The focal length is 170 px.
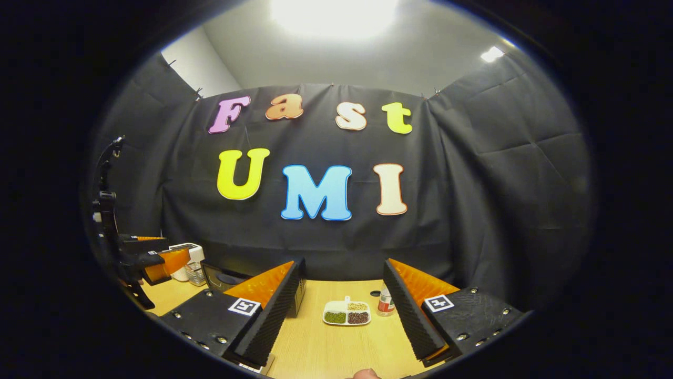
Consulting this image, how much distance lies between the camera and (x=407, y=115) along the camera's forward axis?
0.92 meters

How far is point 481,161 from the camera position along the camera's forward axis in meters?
0.59

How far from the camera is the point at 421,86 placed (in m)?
1.41

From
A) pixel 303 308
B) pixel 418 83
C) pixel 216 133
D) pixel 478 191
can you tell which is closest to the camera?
pixel 303 308

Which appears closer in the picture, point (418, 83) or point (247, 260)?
point (247, 260)

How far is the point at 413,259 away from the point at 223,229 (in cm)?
99.6

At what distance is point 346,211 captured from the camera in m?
0.76

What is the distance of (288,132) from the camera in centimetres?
81.9

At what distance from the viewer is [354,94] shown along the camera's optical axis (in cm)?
91.9

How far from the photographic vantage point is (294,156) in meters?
0.80

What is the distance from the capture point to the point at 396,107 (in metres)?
0.93

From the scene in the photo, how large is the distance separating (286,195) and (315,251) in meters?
0.33

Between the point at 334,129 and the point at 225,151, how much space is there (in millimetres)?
636

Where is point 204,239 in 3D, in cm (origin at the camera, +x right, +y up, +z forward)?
(-76.1, -30.2, 70.8)

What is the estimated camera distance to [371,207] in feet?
2.54

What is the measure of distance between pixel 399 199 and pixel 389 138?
38.4 centimetres

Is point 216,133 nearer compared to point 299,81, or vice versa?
point 216,133

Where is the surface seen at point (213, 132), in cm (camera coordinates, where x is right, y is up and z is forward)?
(-77.7, 42.2, 78.1)

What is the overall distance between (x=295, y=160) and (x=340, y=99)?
530 millimetres

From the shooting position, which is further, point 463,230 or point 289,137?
point 289,137

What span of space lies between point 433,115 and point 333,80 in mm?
1345

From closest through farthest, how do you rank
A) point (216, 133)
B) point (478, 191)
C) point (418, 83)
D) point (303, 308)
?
point (303, 308) < point (478, 191) < point (216, 133) < point (418, 83)

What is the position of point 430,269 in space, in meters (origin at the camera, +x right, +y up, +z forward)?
(0.491, -0.459, 0.711)
